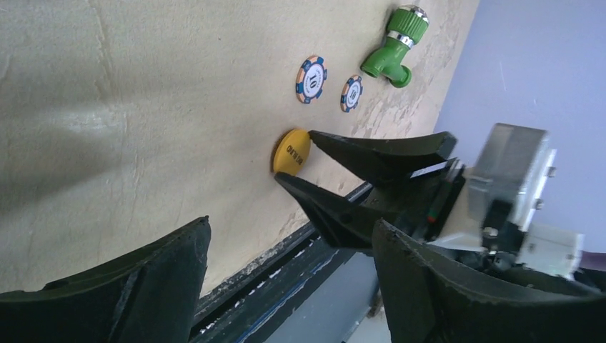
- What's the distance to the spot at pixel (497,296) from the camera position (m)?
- around 0.063m
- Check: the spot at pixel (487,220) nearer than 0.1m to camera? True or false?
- false
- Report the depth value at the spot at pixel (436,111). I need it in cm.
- around 69.7cm
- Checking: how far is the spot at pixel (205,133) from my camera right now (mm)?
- around 193mm
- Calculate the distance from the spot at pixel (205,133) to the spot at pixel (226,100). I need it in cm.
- around 2.5cm
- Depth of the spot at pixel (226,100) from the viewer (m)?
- around 0.196m
